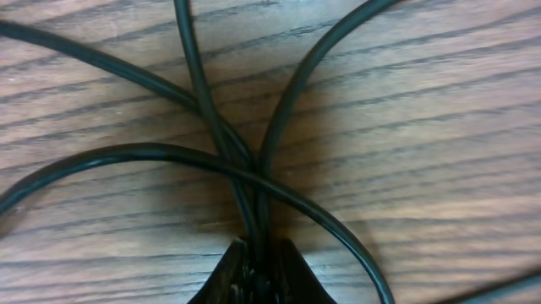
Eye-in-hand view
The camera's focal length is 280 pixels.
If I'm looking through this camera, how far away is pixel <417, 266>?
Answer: around 99 mm
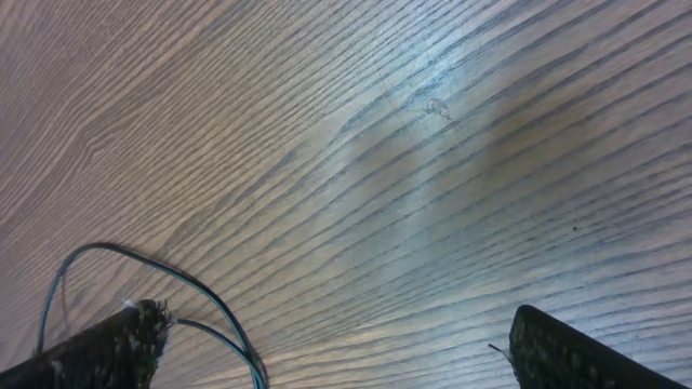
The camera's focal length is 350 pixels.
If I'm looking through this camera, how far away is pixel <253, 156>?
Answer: around 222 mm
